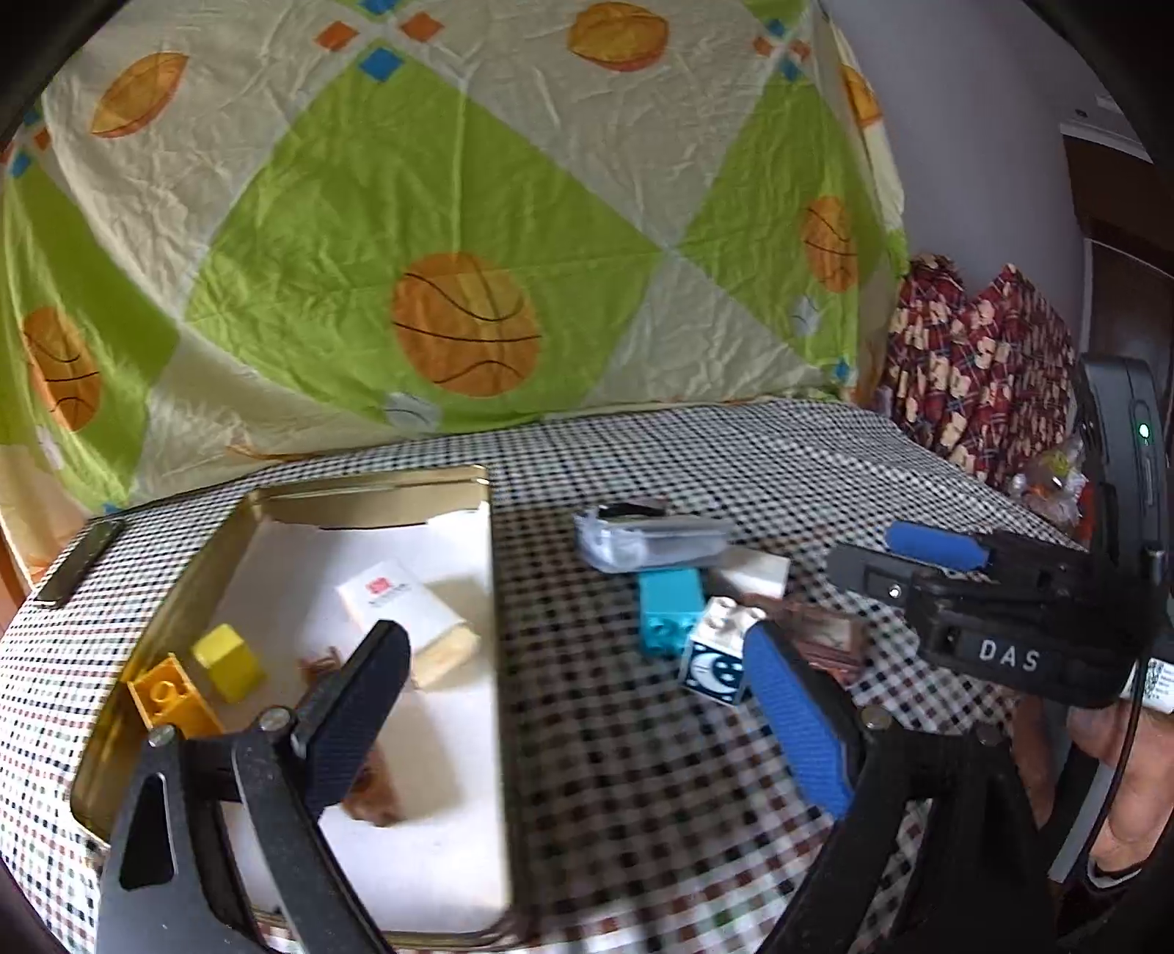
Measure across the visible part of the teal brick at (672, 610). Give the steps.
Real size ≈ 4.9 cm
Endpoints: (670, 568), (675, 659)
Apparent size = sqrt((675 - 670)^2 + (659 - 568)^2) = 91 px
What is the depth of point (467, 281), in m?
0.40
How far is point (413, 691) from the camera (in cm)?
19.3
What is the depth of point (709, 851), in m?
0.13
